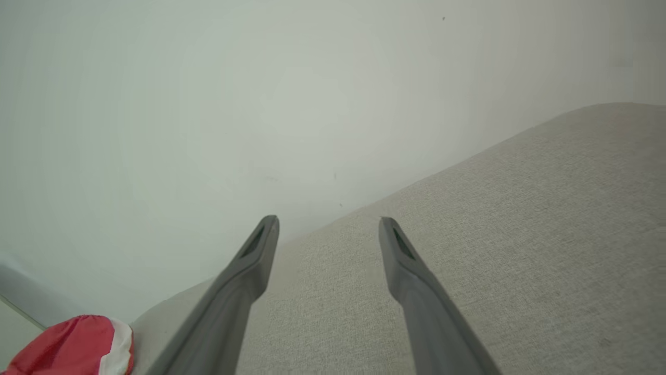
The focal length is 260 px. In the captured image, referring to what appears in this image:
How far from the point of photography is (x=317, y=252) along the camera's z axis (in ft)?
1.29

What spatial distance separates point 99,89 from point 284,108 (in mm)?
484

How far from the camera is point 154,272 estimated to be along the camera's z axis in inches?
34.50

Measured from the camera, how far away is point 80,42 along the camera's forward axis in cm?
58.7

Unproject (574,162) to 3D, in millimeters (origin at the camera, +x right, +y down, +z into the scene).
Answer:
(275, -52, 280)

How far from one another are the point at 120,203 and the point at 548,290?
3.264 ft

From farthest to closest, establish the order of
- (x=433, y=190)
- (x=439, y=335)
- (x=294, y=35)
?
1. (x=294, y=35)
2. (x=433, y=190)
3. (x=439, y=335)

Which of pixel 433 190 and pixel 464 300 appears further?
pixel 433 190

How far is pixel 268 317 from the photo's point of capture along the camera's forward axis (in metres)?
0.32

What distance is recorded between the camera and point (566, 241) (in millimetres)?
206

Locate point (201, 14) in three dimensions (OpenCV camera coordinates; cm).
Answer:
(-29.4, -43.7, 56.0)

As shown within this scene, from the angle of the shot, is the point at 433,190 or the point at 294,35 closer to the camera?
the point at 433,190

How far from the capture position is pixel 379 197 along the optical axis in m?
0.72

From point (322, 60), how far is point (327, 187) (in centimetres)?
30.9

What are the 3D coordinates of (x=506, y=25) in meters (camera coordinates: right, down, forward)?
(0.382, -0.400, 0.538)

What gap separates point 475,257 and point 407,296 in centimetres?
19.0

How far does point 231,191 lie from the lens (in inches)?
28.75

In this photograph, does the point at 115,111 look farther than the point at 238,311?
Yes

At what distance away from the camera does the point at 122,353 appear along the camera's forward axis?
0.40m

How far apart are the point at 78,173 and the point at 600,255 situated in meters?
1.11

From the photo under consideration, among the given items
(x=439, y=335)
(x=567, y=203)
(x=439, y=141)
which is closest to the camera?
(x=439, y=335)

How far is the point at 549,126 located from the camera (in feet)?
1.22

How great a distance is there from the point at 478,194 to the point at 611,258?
0.470 ft
